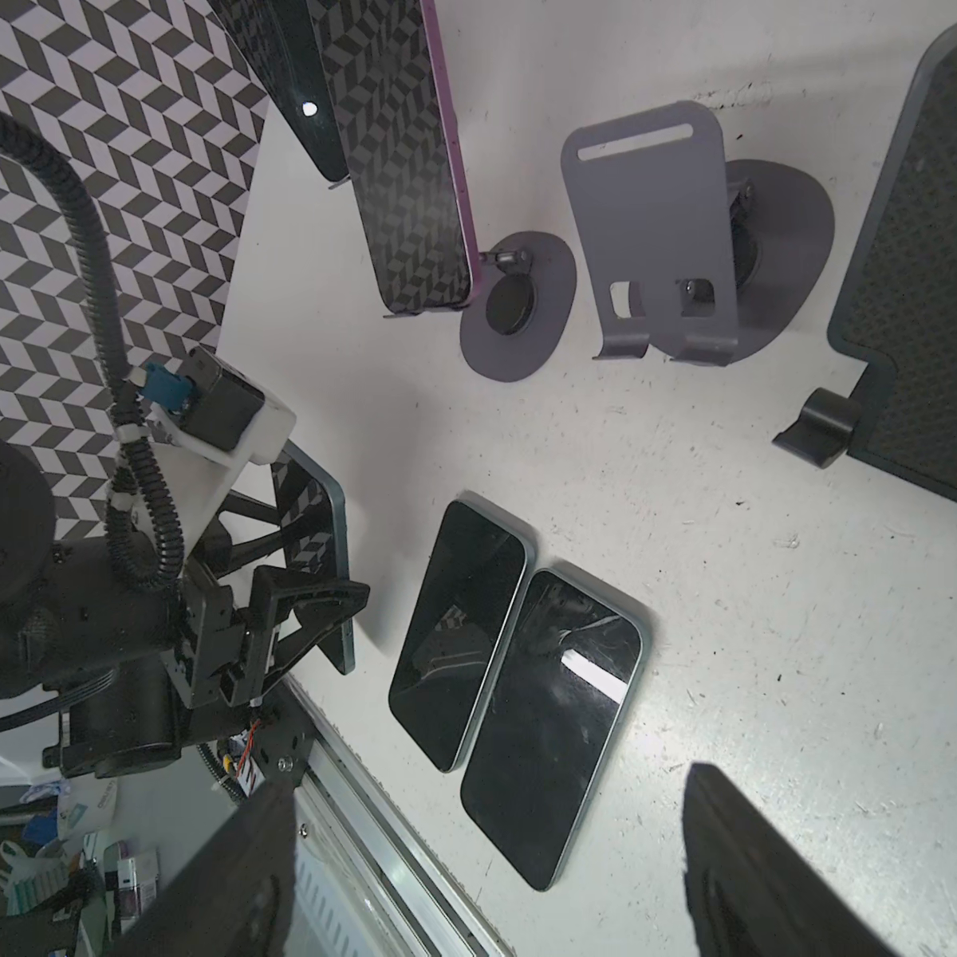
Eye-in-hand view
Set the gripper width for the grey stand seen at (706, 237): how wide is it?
102 mm.
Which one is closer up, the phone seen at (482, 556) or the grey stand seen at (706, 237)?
The grey stand.
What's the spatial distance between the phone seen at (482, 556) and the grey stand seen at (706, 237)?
187 mm.
